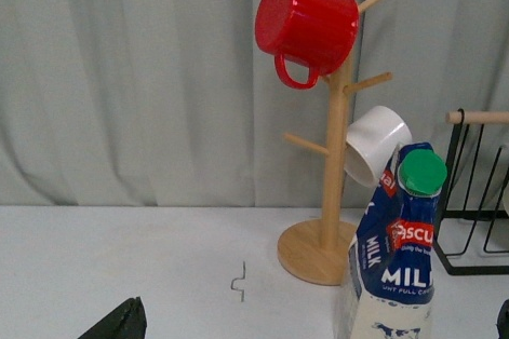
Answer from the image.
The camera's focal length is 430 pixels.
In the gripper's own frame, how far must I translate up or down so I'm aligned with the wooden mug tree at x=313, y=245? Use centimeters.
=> 23.3 cm down
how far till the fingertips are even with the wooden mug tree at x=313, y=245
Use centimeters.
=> 36.2 cm
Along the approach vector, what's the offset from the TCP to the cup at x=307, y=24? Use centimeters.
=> 30.4 cm
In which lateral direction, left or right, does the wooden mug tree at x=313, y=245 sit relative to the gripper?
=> Right
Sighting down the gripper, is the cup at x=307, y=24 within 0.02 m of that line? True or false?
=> False
